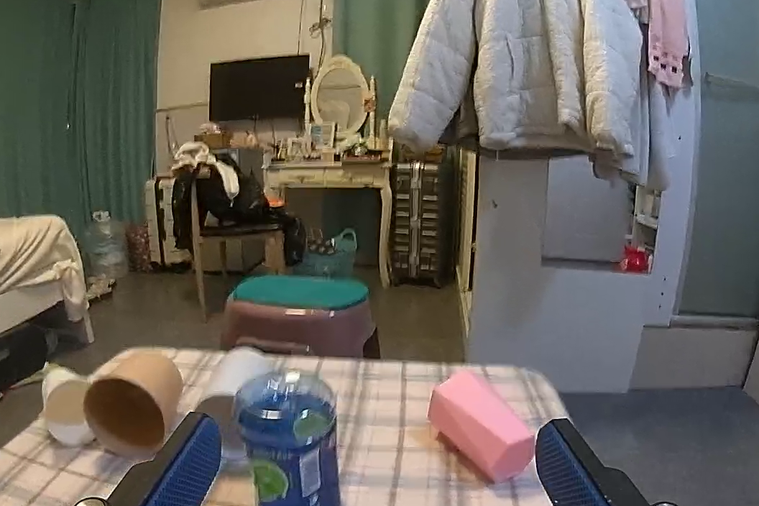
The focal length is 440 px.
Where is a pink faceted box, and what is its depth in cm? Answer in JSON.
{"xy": [470, 413], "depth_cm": 36.6}
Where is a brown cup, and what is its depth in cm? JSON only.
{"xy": [130, 404], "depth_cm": 41.5}
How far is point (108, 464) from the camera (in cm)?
34.3
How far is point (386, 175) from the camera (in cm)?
240.7
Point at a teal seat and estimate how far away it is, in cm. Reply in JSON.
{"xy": [318, 293], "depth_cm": 98.2}
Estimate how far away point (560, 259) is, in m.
1.38
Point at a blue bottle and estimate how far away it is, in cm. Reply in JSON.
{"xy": [286, 410], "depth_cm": 27.4}
